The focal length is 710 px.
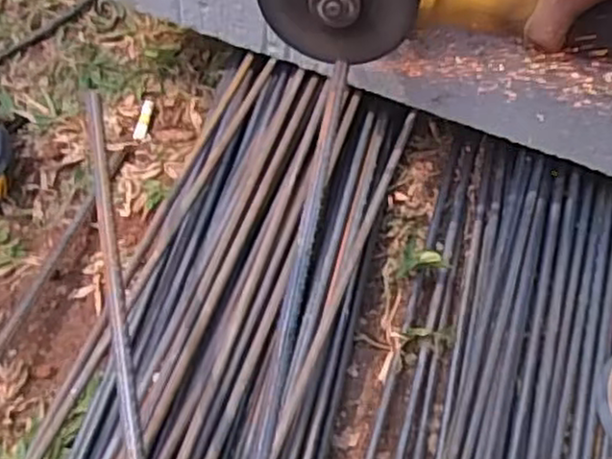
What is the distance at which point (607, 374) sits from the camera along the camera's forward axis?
0.49m

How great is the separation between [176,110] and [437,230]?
0.27 metres

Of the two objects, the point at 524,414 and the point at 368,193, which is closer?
the point at 524,414

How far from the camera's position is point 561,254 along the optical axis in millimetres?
562

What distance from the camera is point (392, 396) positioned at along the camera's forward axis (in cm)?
51.9

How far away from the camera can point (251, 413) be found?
0.47 m

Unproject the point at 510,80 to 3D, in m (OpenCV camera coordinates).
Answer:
(0.127, -0.092, 0.437)

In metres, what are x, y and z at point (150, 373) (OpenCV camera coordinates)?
(-0.101, 0.094, 0.461)

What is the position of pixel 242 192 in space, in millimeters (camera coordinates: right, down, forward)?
(-46, -27, 522)

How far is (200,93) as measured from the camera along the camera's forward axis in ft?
2.23

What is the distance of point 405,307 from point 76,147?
1.087 ft

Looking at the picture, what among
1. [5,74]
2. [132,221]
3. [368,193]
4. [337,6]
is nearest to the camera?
[337,6]

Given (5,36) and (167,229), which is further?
(5,36)

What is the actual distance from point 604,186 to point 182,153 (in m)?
0.37

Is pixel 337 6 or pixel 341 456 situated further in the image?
pixel 341 456

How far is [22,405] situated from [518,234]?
0.40 meters

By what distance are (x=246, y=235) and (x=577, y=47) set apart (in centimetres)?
24.9

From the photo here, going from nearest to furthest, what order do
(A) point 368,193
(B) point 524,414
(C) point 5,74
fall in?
(B) point 524,414 → (A) point 368,193 → (C) point 5,74

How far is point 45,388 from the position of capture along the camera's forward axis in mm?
530

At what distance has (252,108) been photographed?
57.1cm

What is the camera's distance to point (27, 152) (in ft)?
2.15

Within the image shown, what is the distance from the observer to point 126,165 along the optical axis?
0.64 metres

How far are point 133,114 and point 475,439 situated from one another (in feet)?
1.39
